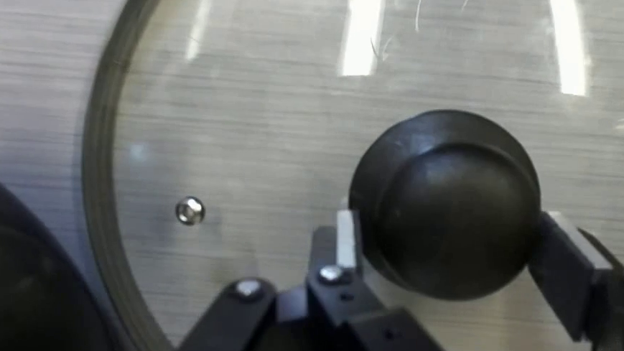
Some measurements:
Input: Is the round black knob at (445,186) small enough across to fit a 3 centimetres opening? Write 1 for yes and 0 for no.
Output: 0
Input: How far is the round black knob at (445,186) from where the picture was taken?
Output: 14.7 centimetres.
